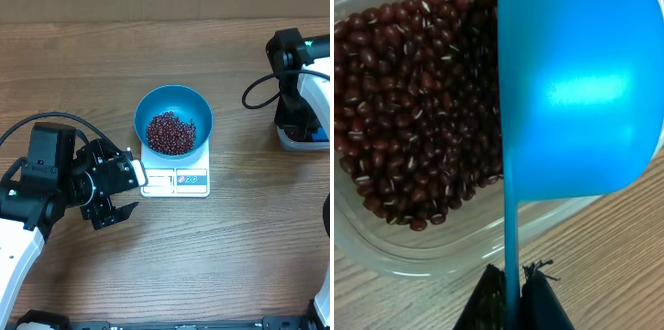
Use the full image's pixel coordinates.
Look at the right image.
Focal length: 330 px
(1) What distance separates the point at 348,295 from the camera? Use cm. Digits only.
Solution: 20.2
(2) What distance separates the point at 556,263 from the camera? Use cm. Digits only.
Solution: 24.8
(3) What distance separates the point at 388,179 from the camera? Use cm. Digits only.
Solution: 14.1
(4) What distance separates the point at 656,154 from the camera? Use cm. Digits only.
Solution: 25.2
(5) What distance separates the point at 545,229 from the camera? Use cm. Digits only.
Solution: 23.7
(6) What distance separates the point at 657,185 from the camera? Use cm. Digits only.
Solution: 26.2
